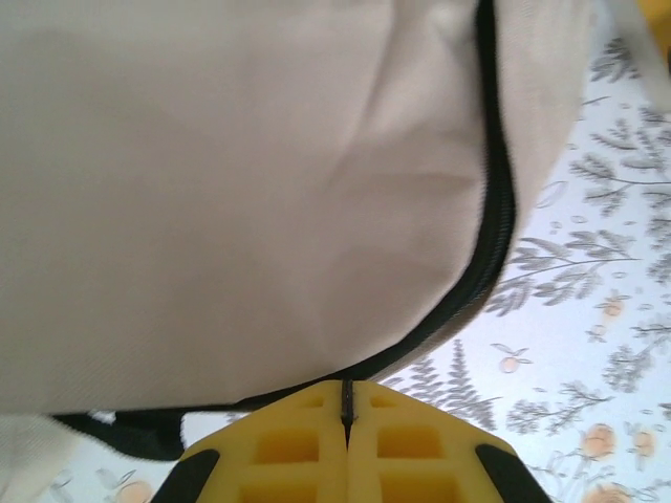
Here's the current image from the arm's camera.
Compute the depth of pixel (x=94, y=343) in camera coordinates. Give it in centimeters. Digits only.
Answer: 15.5
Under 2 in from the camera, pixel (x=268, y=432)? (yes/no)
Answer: No.
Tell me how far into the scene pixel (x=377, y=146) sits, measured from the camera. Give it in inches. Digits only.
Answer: 7.2
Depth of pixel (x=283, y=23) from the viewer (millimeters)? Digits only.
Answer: 166
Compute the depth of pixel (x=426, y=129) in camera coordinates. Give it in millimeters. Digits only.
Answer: 186
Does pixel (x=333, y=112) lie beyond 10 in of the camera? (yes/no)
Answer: No.
